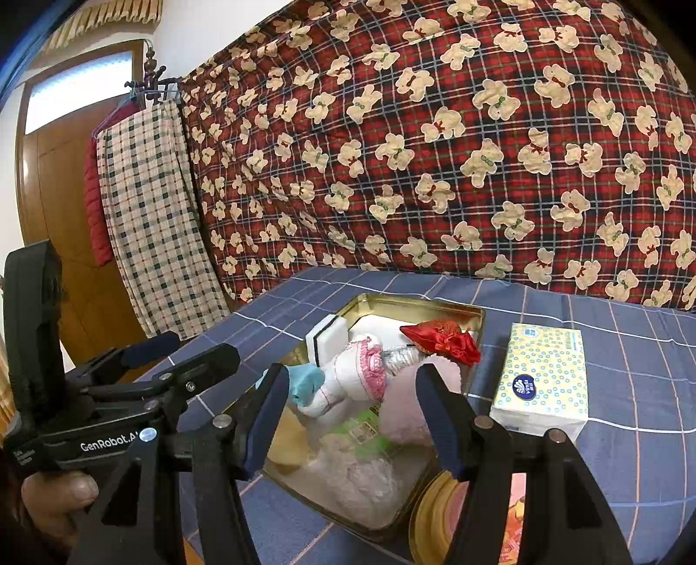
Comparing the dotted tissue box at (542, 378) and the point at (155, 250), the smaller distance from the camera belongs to the dotted tissue box at (542, 378).
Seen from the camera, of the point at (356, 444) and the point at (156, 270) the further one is the point at (156, 270).
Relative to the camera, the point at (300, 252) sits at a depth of 75.0 cm.
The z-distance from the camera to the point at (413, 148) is 39.4 cm.
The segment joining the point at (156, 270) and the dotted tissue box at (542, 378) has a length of 111.8 cm.
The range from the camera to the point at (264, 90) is 49.4 cm.
